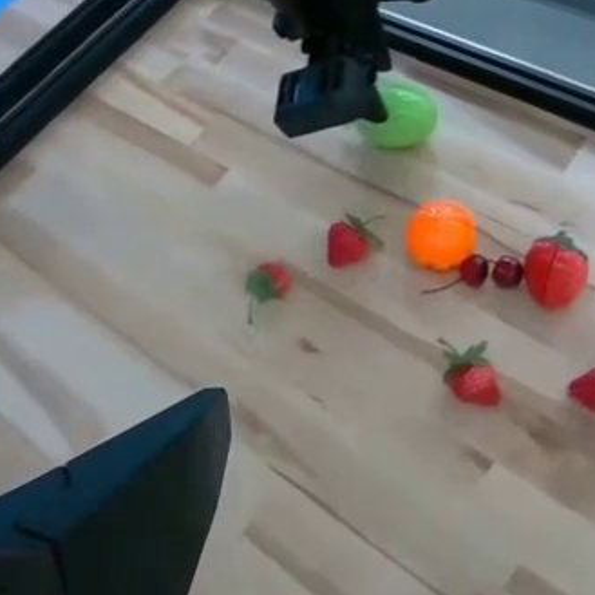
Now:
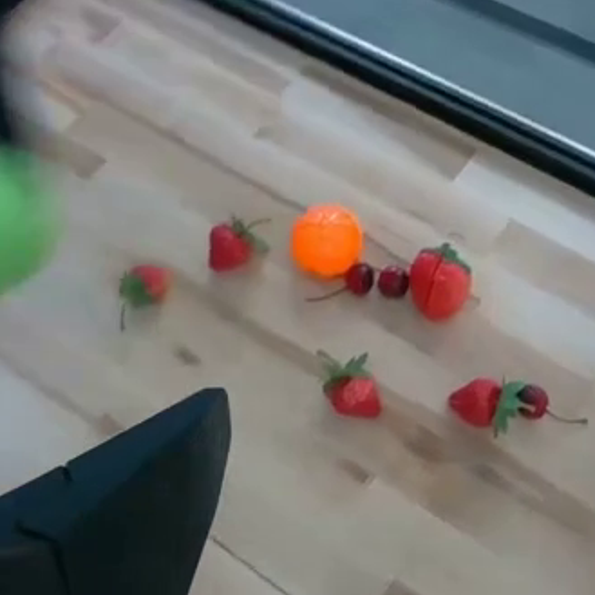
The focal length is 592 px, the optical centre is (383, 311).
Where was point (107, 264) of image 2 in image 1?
[233, 263]
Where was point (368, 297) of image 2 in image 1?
[483, 288]
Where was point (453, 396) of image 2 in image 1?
[573, 384]
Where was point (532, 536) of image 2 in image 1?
out of view
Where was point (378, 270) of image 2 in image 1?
[492, 261]
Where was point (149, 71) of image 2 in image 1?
[264, 83]
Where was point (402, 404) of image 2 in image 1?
[522, 391]
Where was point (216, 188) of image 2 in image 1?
[331, 189]
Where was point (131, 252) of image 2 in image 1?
[253, 251]
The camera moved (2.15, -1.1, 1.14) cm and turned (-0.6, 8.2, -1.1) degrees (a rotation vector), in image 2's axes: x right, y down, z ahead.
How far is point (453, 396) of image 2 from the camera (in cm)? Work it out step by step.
In image 1: (573, 384)
Lens distortion: small
Corrected for the turn = (573, 384) rotated by (0.6, -8.2, 1.1) degrees = (482, 378)
Shift in x = 482 - 453 = 29 px
Pixels from centre = 482 - 383 = 99 px
Depth = (focal length * move right - pixels from centre * move ahead) / shift = (592 * 2.15 - 99 * 1.14) / 29 = (1272.8 - 112.86) / 29 = 1159.94 / 29 = 40.0 cm
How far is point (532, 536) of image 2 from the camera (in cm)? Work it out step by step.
In image 1: out of view, so can't triangulate
Estimated depth ≈ 36.4 cm
